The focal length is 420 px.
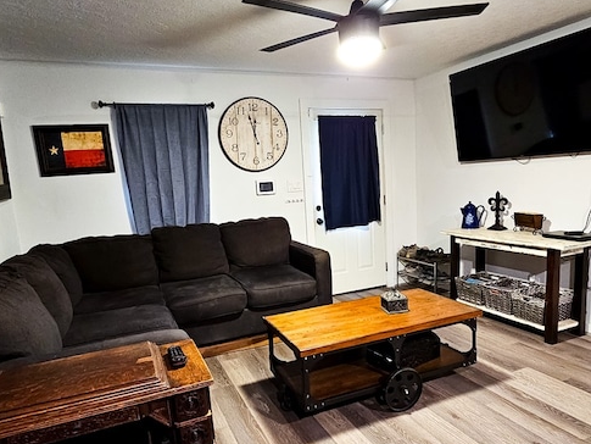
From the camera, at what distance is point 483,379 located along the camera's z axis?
2.56 metres

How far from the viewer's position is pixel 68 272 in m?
3.06

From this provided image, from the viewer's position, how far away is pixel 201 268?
360 cm

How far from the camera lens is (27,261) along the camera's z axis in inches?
103

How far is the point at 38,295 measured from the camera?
7.43 feet

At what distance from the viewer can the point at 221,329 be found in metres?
3.16

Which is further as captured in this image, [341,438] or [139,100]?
[139,100]

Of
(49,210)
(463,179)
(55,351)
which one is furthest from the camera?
(463,179)

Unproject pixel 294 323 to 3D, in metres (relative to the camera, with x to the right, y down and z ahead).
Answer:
(-0.01, 0.61, 2.45)

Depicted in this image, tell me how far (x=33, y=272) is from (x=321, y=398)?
1.80 meters

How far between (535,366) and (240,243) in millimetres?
2506

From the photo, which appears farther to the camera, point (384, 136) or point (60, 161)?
point (384, 136)

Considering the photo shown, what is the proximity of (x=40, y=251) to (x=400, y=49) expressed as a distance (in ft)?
10.7

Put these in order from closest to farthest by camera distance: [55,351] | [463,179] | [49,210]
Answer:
[55,351] < [49,210] < [463,179]

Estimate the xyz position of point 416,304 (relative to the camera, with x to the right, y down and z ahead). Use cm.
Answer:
(80, 55, 271)

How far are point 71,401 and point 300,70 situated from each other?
361 cm

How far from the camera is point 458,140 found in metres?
4.19

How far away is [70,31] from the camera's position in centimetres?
285

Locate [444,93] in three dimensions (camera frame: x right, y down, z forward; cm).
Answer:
(157, -135, 445)

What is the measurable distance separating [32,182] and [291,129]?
241cm

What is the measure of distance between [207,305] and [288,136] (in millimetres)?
2065

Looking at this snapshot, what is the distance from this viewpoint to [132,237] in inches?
140

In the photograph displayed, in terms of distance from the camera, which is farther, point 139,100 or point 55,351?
point 139,100
